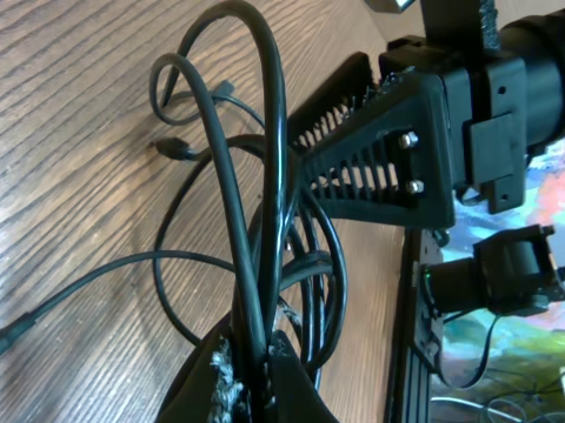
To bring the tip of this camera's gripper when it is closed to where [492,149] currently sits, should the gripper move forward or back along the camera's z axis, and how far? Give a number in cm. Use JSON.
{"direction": "forward", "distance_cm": 6.1}

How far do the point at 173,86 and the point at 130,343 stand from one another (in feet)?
0.617

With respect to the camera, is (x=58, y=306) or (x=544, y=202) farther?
(x=544, y=202)

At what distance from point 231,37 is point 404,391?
403mm

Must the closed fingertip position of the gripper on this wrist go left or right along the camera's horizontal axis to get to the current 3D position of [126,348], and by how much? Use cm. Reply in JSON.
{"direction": "left", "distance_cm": 8.0}

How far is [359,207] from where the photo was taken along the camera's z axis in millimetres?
170

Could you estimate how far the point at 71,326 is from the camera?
18.9 centimetres

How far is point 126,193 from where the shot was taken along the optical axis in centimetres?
23.8

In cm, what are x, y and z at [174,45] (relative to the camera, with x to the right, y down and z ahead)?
(-9.1, -14.1, 31.7)

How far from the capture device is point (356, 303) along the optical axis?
0.411 meters

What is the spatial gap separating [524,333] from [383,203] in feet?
4.890

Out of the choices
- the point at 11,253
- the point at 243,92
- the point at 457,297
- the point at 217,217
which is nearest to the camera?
the point at 11,253

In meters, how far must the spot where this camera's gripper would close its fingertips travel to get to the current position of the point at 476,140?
0.119

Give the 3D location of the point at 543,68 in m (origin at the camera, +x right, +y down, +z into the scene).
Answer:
(0.111, -0.061, 0.169)

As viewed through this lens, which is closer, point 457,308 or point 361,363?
point 361,363

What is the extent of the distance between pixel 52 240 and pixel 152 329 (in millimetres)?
77

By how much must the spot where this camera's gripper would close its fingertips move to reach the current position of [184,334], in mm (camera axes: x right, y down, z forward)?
(-54, 43, 140)

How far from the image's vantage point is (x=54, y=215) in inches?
7.85

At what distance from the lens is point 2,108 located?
195 millimetres

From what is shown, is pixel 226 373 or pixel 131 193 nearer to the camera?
pixel 226 373

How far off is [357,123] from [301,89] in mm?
338

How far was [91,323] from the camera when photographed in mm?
197

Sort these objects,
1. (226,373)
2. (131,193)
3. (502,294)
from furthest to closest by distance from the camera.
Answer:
(502,294)
(131,193)
(226,373)

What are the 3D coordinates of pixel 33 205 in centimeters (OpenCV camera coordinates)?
(-13.1, -0.3, 19.2)

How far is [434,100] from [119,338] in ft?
0.640

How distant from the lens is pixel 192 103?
12.29 inches

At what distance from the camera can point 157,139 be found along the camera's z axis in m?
0.272
